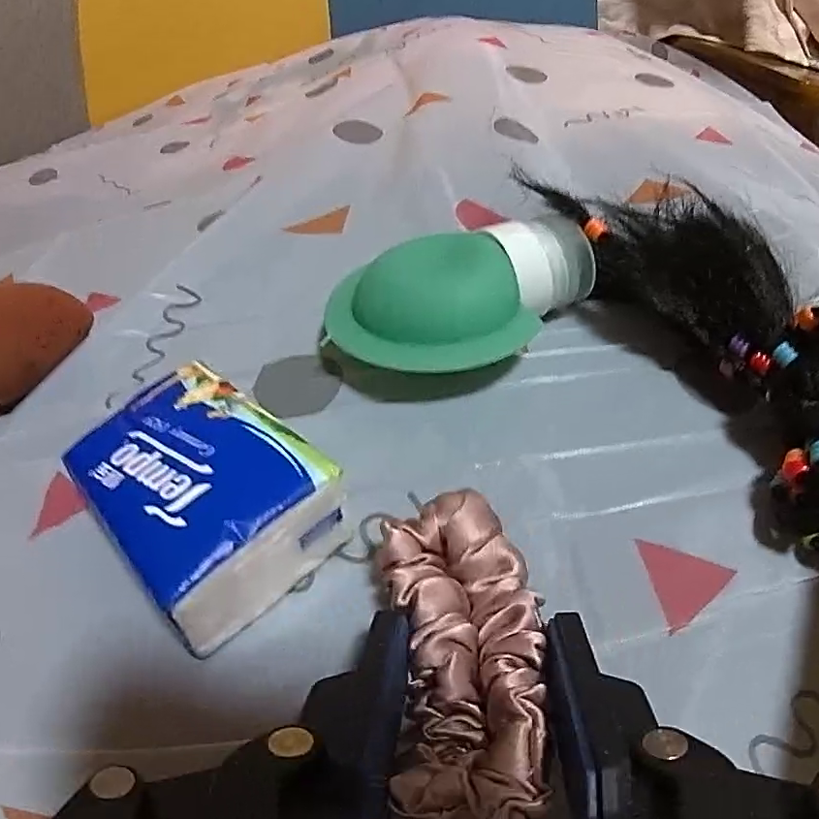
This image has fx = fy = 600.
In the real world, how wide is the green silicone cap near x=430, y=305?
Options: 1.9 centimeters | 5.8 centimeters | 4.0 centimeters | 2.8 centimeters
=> 5.8 centimeters
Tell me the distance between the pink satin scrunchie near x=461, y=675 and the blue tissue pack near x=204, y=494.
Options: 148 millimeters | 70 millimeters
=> 70 millimeters
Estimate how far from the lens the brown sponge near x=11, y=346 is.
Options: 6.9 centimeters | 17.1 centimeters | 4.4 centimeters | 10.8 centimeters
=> 17.1 centimeters
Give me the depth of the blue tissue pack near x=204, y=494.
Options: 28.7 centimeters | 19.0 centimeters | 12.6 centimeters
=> 12.6 centimeters
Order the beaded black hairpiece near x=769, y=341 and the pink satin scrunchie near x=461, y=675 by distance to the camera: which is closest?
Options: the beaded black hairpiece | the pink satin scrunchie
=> the pink satin scrunchie
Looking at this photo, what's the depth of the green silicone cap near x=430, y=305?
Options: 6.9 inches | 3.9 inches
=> 6.9 inches
